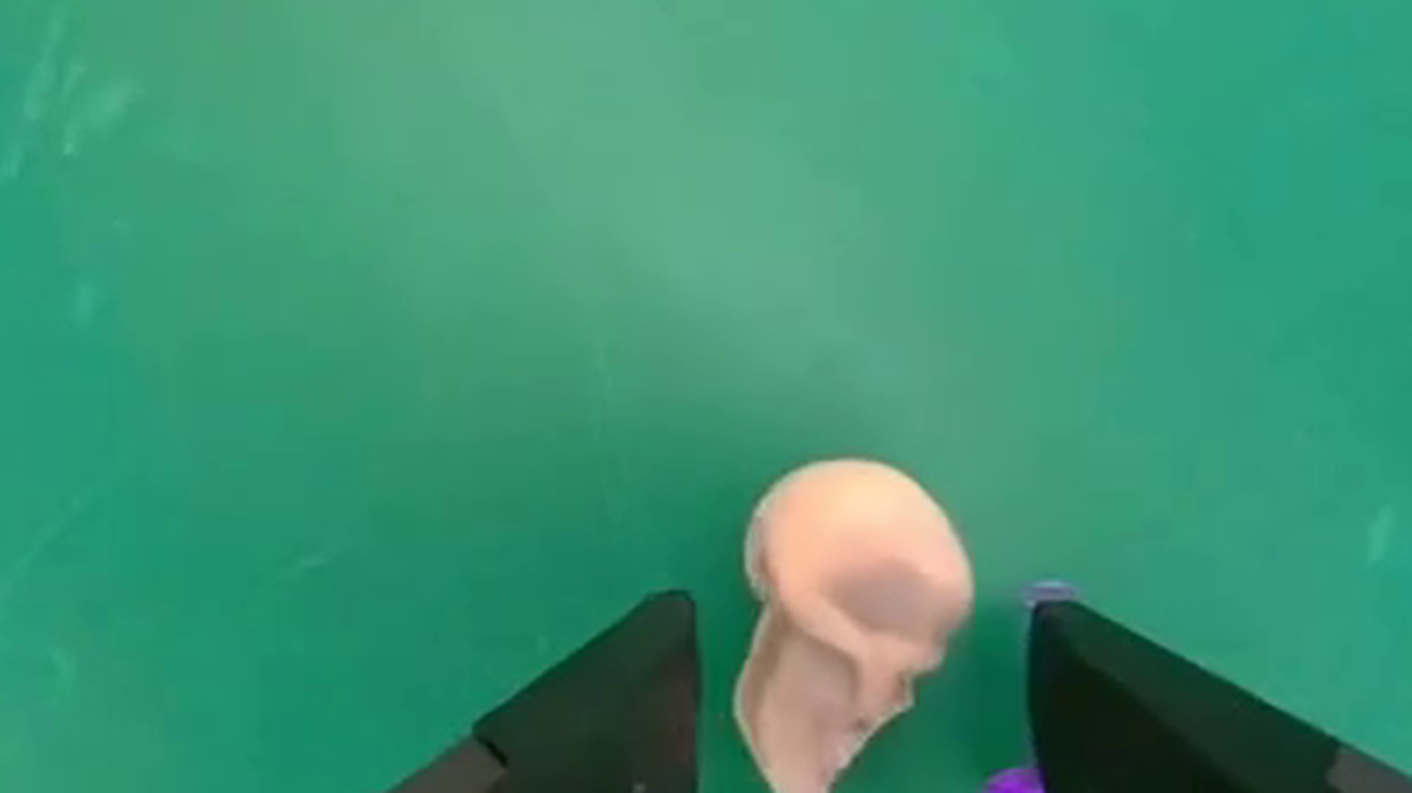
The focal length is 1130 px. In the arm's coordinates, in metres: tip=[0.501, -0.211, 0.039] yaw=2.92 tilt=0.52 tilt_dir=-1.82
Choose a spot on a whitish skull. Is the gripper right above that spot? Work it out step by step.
Whitish skull: at (847, 658)
Spot straight below the gripper: (864, 644)
Error right in the picture ≈ -0.002 m
Error up in the picture ≈ -0.001 m
Picture right, in the arm's axes = (cos(yaw), sin(yaw)) = (cos(2.92), sin(2.92)) = (-0.976, 0.220)
Picture up, in the arm's axes = (-sin(yaw), cos(yaw)) = (-0.220, -0.976)
Move = error right × picture right + error up × picture up = -0.002 × (-0.976, 0.220) + (-0.001) × (-0.220, -0.976) = (0.002, 0.001) m
Goal = tip + move = (0.501, -0.211) + (0.002, 0.001) = (0.503, -0.210) m
Length of the move = √(0.002² + 0.001²) = 0.002 m
Lined up (within 0.02 m)? 0.002 < 0.02, so yes
